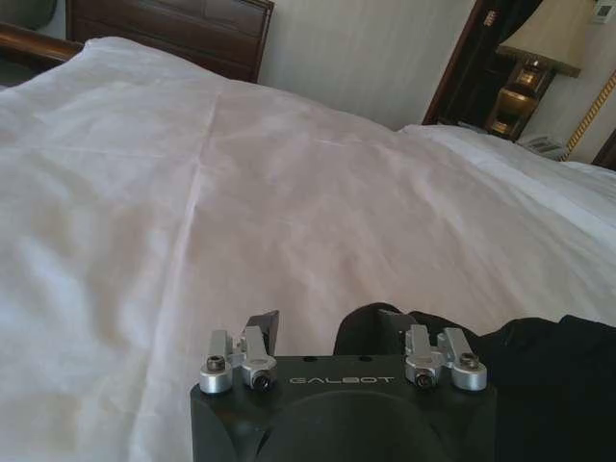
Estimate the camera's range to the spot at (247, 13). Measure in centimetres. Approximately 234.8 cm
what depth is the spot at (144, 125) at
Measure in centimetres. Approximately 54.5 cm
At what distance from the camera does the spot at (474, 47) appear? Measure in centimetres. Approximately 302.2 cm
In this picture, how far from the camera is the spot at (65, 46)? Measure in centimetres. Approximately 103.2 cm
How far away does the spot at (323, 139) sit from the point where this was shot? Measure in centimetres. Approximately 78.2 cm
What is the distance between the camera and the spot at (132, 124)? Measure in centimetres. Approximately 53.9 cm
